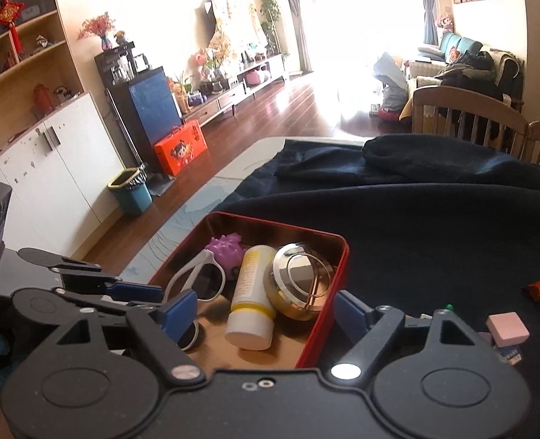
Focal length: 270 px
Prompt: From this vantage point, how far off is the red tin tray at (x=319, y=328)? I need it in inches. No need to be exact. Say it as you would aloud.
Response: eight inches

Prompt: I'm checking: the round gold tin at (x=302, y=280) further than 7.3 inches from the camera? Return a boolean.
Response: true

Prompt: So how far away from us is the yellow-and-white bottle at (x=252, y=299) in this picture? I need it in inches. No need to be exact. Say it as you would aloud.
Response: ten inches

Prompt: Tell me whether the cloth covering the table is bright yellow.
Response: No, it's dark.

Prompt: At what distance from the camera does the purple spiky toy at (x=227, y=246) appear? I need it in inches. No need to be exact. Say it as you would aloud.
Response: twelve inches

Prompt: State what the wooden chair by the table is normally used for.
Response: It is normally used for sitting on.

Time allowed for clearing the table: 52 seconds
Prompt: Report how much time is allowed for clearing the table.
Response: The time allowed for clearing the table is 52 seconds.

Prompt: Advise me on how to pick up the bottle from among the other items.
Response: Grip it firmly around its body and lift it straight up so it doesn't knock the things beside it.

